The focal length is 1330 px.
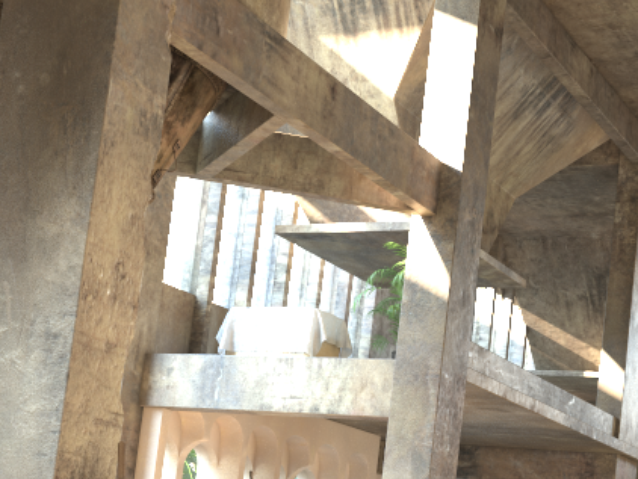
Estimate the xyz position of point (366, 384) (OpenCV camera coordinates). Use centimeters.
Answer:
(58, 176, 1610)

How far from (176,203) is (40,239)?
28908 millimetres

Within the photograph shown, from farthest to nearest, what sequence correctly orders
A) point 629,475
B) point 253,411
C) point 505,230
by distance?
point 505,230
point 629,475
point 253,411

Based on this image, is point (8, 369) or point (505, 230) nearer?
point (8, 369)

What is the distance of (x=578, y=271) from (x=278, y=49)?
53.2 ft

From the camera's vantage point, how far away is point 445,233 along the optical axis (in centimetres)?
1567

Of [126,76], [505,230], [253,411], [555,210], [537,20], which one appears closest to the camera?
[126,76]

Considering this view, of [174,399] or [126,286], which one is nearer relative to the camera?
[126,286]

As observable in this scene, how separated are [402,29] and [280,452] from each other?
6.55 m

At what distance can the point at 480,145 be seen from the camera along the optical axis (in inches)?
639

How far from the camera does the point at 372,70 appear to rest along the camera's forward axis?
1841 cm

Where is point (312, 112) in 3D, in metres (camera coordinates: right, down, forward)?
(-0.06, -1.22, 13.43)

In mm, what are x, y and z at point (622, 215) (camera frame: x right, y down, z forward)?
(5117, -409, 22452)

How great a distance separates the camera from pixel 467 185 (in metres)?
15.9

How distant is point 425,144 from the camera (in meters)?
16.1

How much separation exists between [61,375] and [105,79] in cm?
206

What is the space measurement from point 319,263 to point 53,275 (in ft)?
41.4

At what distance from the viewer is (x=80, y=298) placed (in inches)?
357

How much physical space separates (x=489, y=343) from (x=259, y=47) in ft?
52.1

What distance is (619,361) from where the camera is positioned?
856 inches

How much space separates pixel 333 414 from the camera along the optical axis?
1622cm

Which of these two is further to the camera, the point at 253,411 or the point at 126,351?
the point at 253,411

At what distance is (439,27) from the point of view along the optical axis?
16.5 meters
